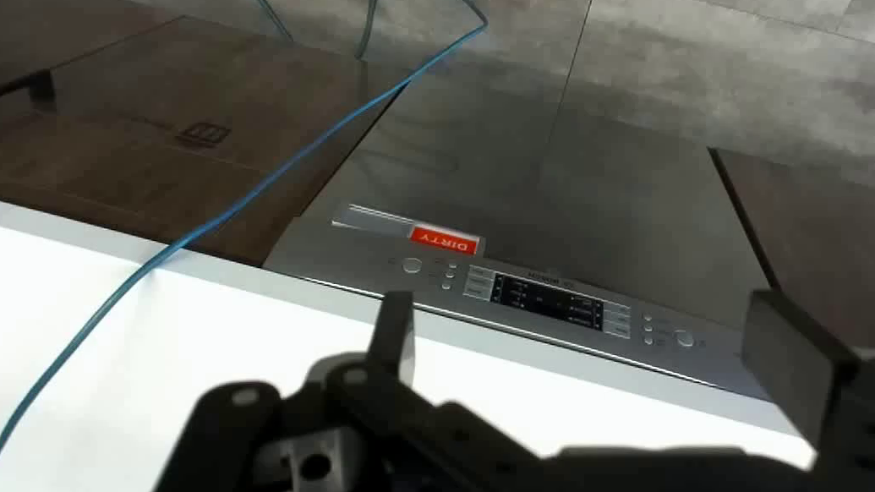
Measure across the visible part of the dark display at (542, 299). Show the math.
Real span ≈ 11.8 cm
Edge pixels: (493, 287), (602, 315)
Span in pixels = √((602 − 493)² + (315 − 287)²) = 113 px
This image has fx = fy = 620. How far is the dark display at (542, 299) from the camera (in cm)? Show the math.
Depth = focal length × real span ÷ span in pixels = 620 × 11.8 ÷ 113 = 64.7 cm
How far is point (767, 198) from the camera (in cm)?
102.4
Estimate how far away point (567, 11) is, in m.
1.210
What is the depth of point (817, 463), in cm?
8.5
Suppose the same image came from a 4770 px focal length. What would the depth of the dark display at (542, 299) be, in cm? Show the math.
Depth = focal length × real span ÷ span in pixels = 4770 × 11.8 ÷ 113 = 498.1 cm
